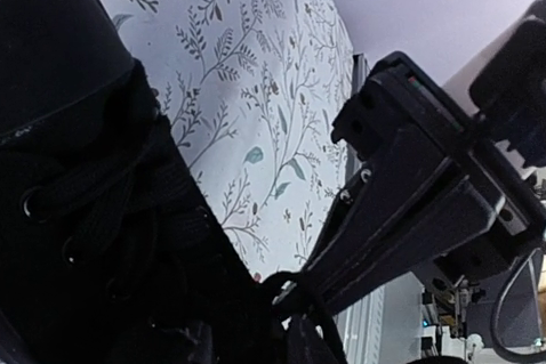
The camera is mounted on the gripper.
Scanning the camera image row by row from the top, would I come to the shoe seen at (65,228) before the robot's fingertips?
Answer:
yes
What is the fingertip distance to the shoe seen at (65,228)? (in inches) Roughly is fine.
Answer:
2in
